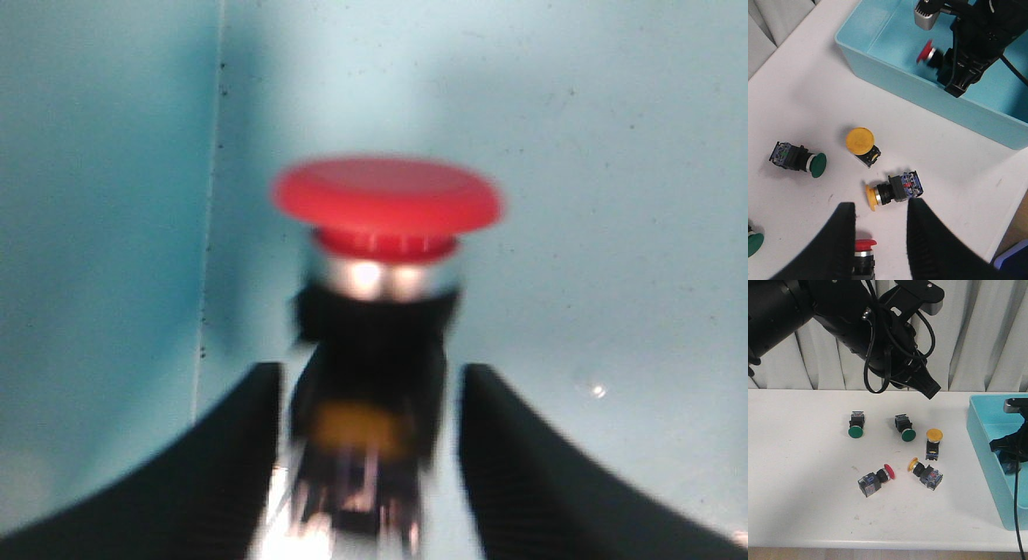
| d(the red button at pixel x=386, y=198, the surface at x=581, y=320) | 7.3 centimeters |
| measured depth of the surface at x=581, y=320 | 17.2 centimeters |
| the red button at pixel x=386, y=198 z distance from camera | 14.3 centimeters |
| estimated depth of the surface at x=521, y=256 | 17.2 centimeters |
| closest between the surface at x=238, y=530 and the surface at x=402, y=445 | the surface at x=238, y=530 |
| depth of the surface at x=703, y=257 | 16.8 centimeters |
